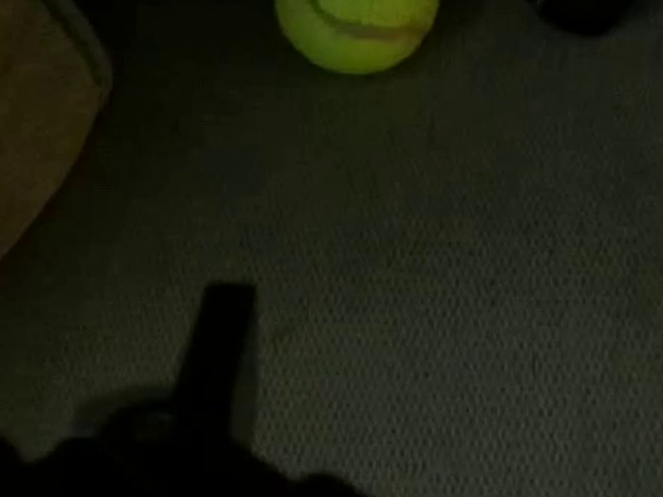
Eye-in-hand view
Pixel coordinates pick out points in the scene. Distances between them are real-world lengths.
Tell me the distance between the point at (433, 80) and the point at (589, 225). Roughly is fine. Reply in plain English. The estimated distance from the point at (589, 225) to the point at (433, 80) is 89 mm.
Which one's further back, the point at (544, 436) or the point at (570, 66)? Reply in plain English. Looking at the point at (544, 436) and the point at (570, 66), the one further back is the point at (570, 66).
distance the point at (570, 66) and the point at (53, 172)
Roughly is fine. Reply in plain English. The point at (570, 66) and the point at (53, 172) are 201 mm apart.
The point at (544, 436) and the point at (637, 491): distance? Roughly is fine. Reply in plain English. The real-world distance between the point at (544, 436) and the point at (637, 491) is approximately 32 mm.
